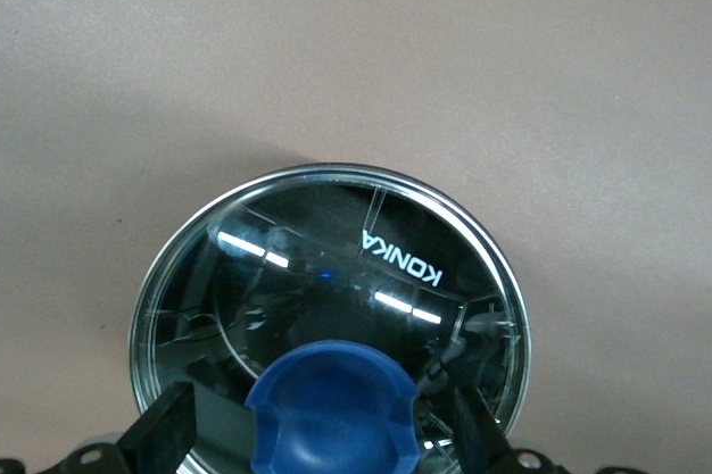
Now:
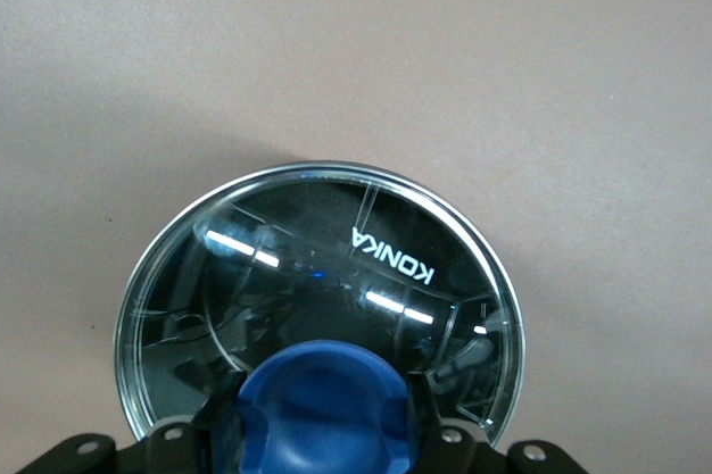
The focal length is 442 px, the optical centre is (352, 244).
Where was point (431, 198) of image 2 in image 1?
[440, 202]
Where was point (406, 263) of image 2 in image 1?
[415, 265]
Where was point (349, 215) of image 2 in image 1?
[359, 217]
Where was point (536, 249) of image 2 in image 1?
[542, 248]
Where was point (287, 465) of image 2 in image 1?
[297, 461]
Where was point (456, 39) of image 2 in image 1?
[462, 40]
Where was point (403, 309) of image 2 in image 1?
[411, 310]
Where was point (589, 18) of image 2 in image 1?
[595, 19]
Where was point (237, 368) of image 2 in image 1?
[244, 368]
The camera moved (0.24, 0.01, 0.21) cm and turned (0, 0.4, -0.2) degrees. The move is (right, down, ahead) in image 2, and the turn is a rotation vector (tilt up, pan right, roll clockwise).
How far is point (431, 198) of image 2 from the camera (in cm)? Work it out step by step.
Same point in image 1: (440, 202)
Lens distortion: small
Corrected for the turn = (440, 202) rotated by (0, -0.4, 0.2) degrees = (437, 202)
Shift in x = 437 - 431 = 6 px, too small to triangulate
Depth ≈ 17.4 cm
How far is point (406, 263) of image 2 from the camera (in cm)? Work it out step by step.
Same point in image 1: (415, 265)
Lens distortion: small
Corrected for the turn = (415, 265) rotated by (0, -0.4, 0.2) degrees = (412, 265)
Shift in x = 412 - 406 = 6 px, too small to triangulate
Depth ≈ 18.1 cm
